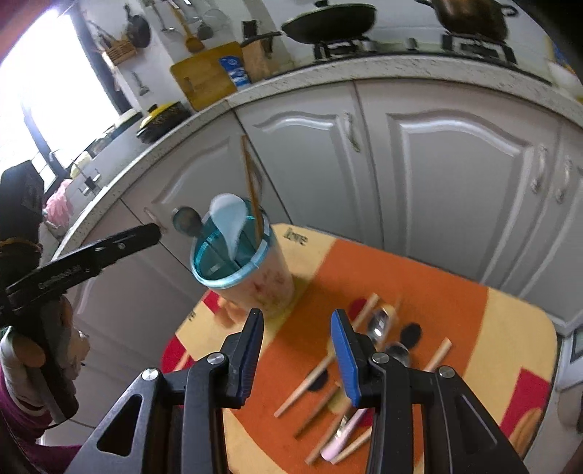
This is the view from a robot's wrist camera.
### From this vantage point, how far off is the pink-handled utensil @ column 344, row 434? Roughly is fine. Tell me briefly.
Somewhere near 19 cm.

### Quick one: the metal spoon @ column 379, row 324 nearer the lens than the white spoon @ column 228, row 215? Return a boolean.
true

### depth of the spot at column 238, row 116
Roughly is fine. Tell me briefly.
About 65 cm.

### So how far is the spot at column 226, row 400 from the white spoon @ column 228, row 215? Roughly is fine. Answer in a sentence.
That's roughly 27 cm.

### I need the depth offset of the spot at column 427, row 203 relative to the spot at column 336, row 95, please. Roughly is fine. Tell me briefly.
Something like 8 cm.

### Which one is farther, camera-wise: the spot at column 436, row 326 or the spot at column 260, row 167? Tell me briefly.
the spot at column 260, row 167

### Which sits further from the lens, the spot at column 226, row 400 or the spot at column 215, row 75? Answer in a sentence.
The spot at column 215, row 75 is more distant.

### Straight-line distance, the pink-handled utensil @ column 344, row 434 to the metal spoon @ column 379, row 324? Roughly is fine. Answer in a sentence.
The distance is about 14 cm.

